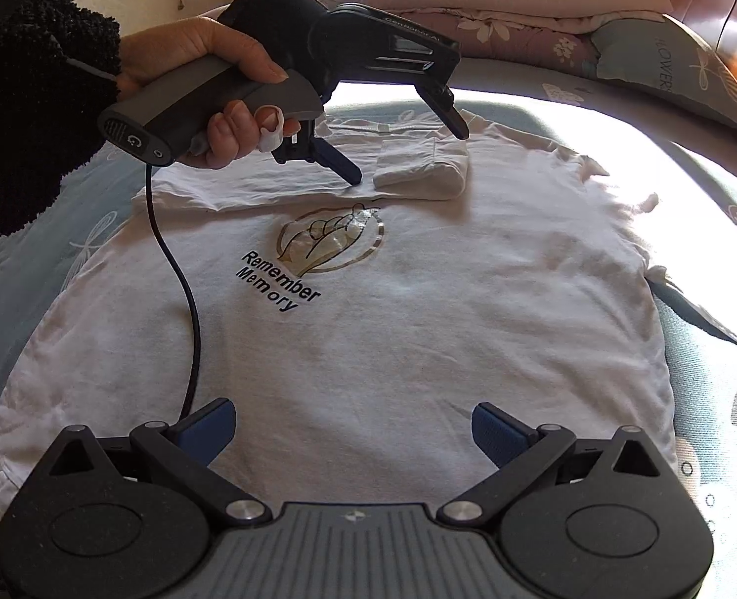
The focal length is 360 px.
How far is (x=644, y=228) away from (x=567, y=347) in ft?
0.543

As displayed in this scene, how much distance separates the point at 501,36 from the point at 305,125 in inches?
26.34

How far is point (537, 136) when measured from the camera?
0.343 metres

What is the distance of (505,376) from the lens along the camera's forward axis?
0.175m

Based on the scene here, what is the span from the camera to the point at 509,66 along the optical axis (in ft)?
2.018

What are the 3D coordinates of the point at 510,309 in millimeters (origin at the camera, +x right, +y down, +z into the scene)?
(82, 5, 202)

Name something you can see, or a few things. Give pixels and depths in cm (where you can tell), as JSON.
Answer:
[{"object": "white T-shirt", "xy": [417, 325], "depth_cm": 20.1}, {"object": "bed", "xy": [32, 276]}]

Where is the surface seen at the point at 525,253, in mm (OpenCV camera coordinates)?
(105, -32, 231)

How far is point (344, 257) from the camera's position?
9.60 inches

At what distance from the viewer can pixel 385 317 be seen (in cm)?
20.7

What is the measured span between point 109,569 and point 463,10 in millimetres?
972

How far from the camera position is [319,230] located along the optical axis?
0.878ft

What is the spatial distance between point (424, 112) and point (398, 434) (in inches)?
15.38

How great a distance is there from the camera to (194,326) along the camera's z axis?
212mm

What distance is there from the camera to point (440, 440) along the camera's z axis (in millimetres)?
157

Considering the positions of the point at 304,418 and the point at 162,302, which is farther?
the point at 162,302

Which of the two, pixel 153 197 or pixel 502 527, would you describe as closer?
pixel 502 527

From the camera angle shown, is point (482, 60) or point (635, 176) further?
point (482, 60)
